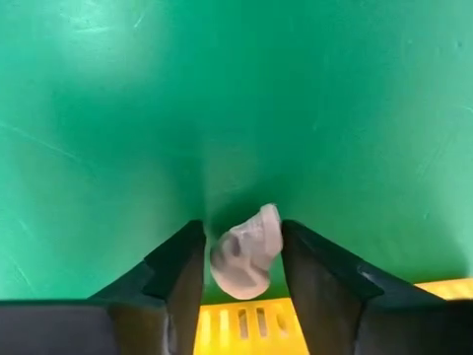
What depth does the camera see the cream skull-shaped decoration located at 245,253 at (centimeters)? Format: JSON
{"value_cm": 9.7}
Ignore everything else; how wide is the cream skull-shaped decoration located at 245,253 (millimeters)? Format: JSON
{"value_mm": 25}
